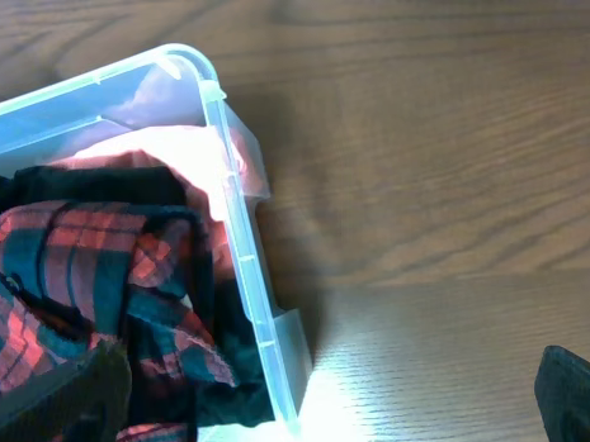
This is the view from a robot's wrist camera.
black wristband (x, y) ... not in this picture
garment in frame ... yes
